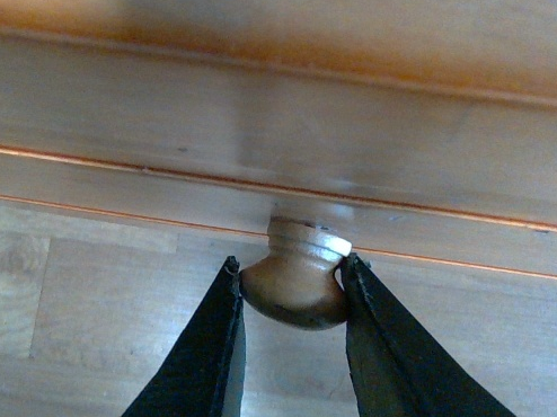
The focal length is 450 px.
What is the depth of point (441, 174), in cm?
7.3
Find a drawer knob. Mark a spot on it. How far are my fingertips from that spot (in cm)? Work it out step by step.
Where the fingertips would meet: pixel (279, 272), depth ≈ 10.0 cm
Drawer knob: pixel (295, 278), depth ≈ 8.7 cm
Forward = object depth - fingertip depth = 8.7 - 10.0 = -1.3 cm
Right of the fingertips ≈ 0.2 cm
Down from the fingertips ≈ -0.2 cm
Straight-line distance = √(forward² + right² + down²) = √((-1.3)² + 0.2² + (-0.2)²) = 1.3 cm
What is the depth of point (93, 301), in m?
0.427
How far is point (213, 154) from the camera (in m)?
0.072
